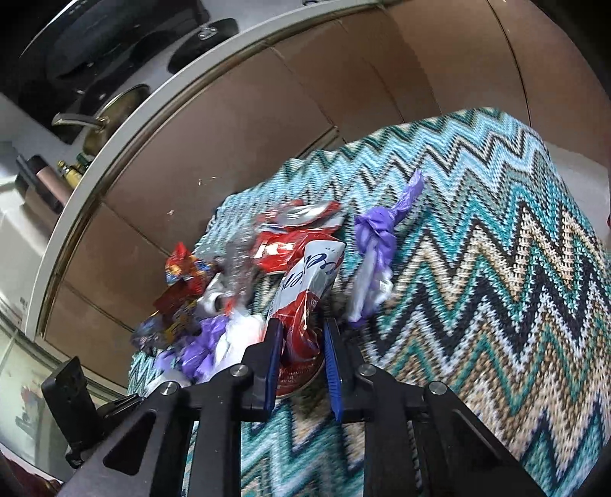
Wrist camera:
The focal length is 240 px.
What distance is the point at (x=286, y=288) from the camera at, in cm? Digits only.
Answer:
13.7
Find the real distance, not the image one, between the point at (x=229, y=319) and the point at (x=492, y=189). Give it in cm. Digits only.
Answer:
25.5
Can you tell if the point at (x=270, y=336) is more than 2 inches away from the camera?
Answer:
Yes
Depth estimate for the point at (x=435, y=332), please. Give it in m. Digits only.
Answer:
0.120
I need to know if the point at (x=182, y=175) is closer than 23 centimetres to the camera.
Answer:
No
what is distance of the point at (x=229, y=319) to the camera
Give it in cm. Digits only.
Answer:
19.8
